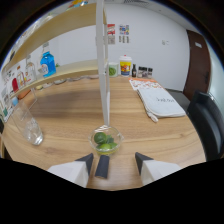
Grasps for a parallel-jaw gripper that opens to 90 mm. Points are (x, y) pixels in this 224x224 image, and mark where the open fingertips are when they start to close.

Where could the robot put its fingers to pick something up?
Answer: [[86, 148], [125, 152]]

